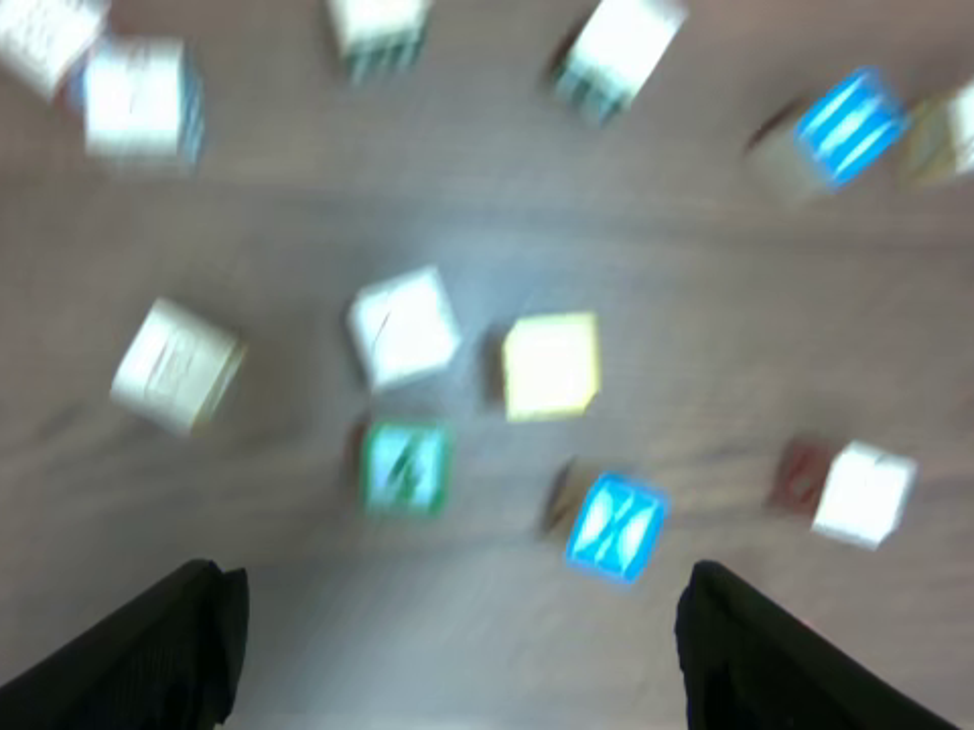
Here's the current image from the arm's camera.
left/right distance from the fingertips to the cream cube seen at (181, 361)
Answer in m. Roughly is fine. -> left: 0.09 metres
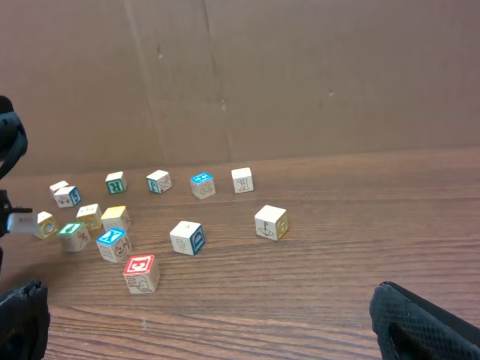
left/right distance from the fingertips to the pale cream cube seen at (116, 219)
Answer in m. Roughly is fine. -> left: 0.15 metres
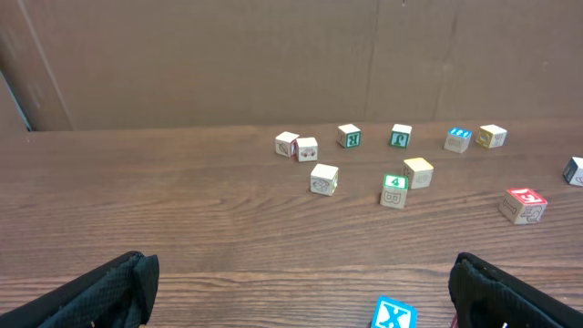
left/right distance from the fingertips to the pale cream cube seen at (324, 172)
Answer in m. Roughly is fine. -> right: 0.04 metres
